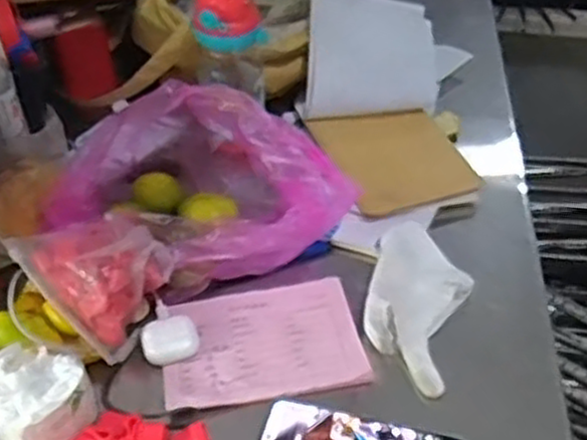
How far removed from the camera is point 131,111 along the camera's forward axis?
75.8 centimetres

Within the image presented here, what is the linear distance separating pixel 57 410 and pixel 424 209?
0.415 m

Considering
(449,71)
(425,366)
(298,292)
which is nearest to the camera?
(425,366)

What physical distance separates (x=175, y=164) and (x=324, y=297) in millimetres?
249

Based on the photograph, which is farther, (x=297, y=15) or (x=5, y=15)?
(x=297, y=15)

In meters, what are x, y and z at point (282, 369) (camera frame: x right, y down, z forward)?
(-0.009, 0.128, 0.664)

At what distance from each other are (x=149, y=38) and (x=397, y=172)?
35.0 centimetres

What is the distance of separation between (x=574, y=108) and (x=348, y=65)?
0.613 m

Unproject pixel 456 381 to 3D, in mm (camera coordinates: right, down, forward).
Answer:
(137, 136, 646)

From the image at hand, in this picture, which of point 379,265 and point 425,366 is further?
point 379,265

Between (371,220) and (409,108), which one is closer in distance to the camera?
(371,220)

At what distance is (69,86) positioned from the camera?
1.011 metres

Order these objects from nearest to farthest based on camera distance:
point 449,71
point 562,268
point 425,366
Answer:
point 425,366, point 449,71, point 562,268

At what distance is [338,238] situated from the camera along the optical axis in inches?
30.90

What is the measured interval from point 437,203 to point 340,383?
0.841 feet

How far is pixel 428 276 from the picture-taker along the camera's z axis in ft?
2.354

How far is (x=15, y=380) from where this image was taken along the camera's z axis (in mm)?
604

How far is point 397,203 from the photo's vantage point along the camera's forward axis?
816mm

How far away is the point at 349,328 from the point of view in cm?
69.4

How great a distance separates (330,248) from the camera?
777 mm

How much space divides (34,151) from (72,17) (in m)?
0.237

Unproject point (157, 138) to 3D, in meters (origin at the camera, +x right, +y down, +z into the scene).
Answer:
(-0.147, -0.089, 0.838)

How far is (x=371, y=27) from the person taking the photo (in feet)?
3.067
